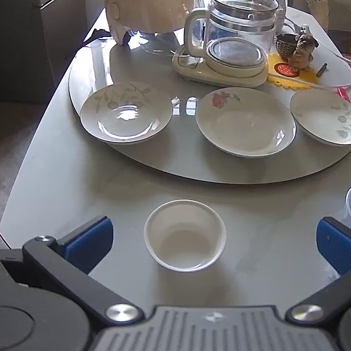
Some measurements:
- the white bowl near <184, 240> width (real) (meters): 0.12
